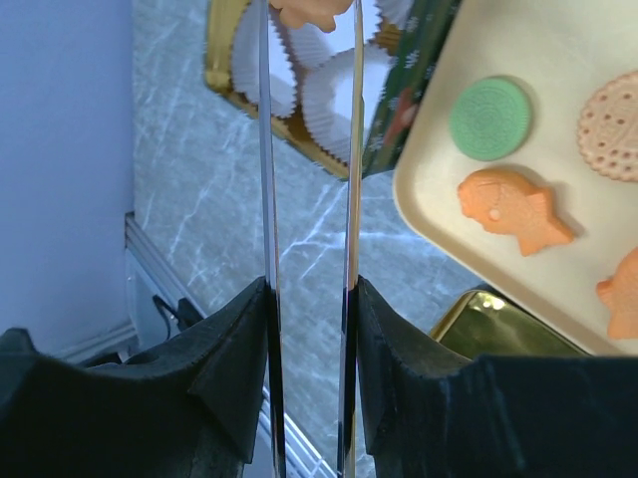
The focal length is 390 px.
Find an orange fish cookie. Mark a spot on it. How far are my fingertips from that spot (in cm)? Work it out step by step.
Where the fingertips would meet: at (312, 285), depth ≈ 14.9 cm
Orange fish cookie: at (496, 196), depth ≈ 21.3 cm
Ahead = object depth - fingertip depth = 21.3 - 14.9 = 6.4 cm
Right of the fingertips ≈ 9.8 cm
Down from the fingertips ≈ -4.0 cm
Distance = sqrt(ahead^2 + right^2 + down^2) = sqrt(6.4^2 + 9.8^2 + (-4.0)^2) = 12.4 cm
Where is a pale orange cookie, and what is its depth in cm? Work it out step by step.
Pixel: (608, 124)
Opposite edges: (608, 84), (608, 176)
Apparent size = 176 - 84 = 92 px
Real size ≈ 4.1 cm
Depth = focal length * real size / apparent size = 390 * 4.1 / 92 = 17.4 cm
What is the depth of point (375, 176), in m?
0.289
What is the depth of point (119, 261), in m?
0.717
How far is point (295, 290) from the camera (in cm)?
39.7
